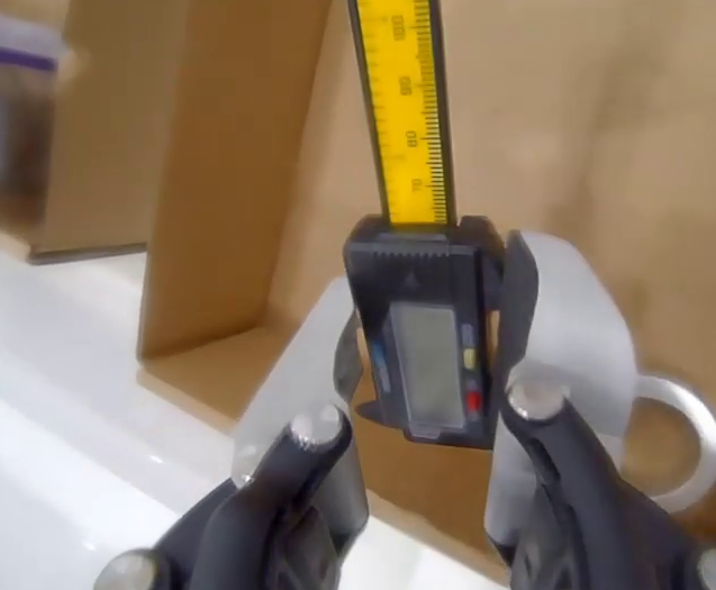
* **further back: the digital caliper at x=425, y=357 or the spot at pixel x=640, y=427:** The spot at pixel x=640, y=427
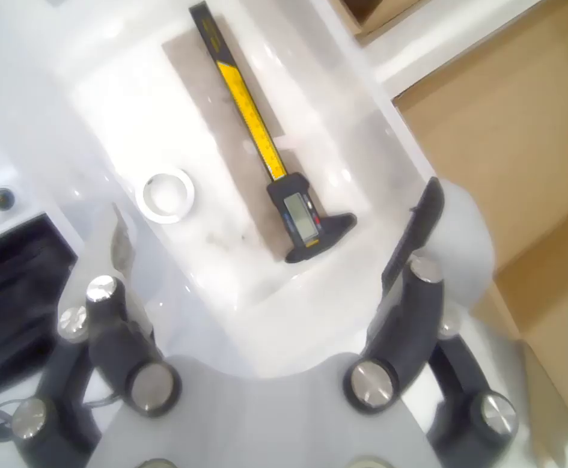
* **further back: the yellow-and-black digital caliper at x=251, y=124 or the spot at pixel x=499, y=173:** The spot at pixel x=499, y=173
